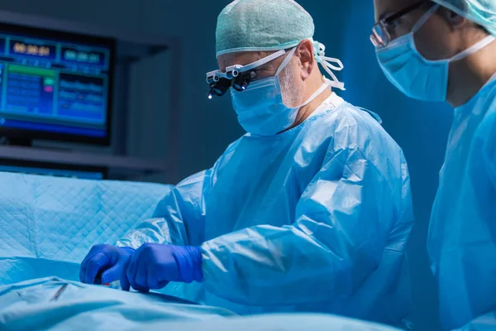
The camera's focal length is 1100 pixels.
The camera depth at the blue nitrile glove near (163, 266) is 2.1 m.
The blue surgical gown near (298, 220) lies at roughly 2.2 m from the camera.
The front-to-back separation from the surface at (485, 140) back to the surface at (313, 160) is 0.3 m.
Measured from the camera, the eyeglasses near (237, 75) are 2.4 m away.
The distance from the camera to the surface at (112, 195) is 2.8 m.
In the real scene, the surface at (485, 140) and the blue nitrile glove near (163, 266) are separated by 0.7 m, point to point.
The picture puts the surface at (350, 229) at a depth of 2.2 m.
